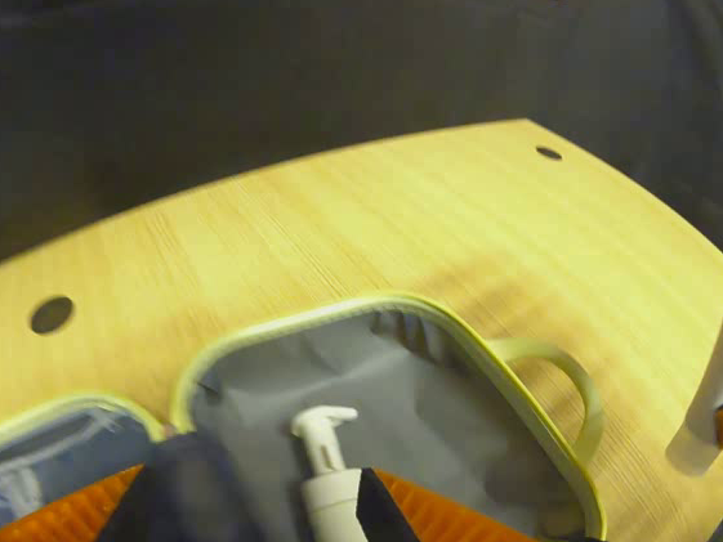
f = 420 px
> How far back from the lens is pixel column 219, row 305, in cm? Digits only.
42.8
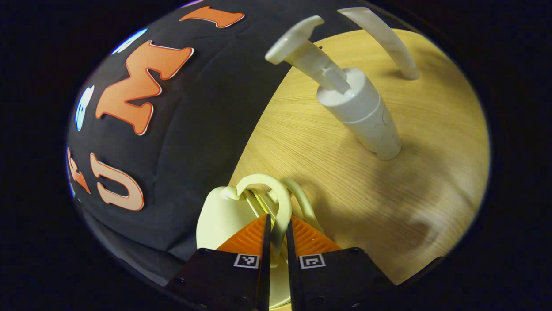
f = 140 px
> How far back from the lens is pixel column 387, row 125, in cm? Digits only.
9.7
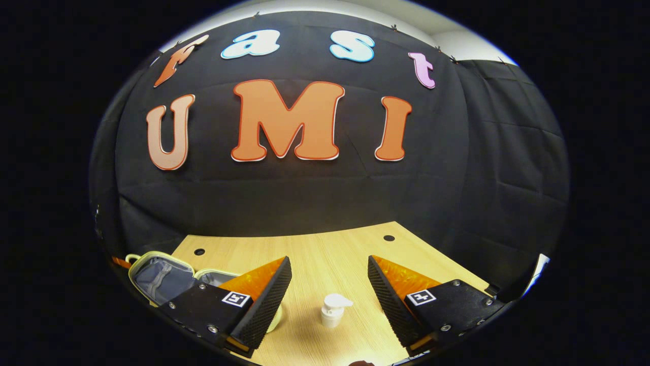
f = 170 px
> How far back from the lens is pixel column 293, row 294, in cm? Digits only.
37.0
